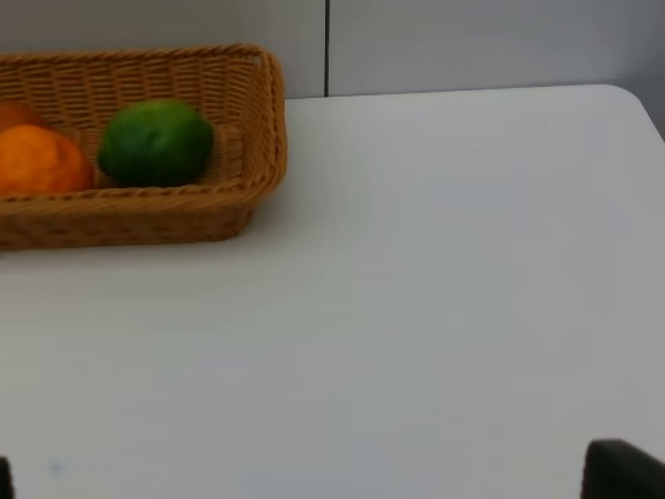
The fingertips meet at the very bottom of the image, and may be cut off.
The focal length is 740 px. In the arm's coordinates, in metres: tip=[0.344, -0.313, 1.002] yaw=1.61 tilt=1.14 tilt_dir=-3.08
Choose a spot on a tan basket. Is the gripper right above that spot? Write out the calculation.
Tan basket: at (92, 214)
Where the gripper would land: below the picture
Gap right in the picture ≈ -0.122 m
Gap up in the picture ≈ 0.314 m
Picture right, in the arm's axes = (cos(yaw), sin(yaw)) = (cos(1.61), sin(1.61)) = (-0.039, 0.999)
Picture up, in the arm's axes = (-sin(yaw), cos(yaw)) = (-0.999, -0.039)
Move = gap right × picture right + gap up × picture up = -0.122 × (-0.039, 0.999) + 0.314 × (-0.999, -0.039) = (-0.309, -0.134) m
Target = tip + move = (0.344, -0.313) + (-0.309, -0.134) = (0.035, -0.447) m
Distance to move = √((-0.309)² + (-0.134)²) = 0.337 m
Lined up (within 0.02 m)? 0.337 ≥ 0.02, so no
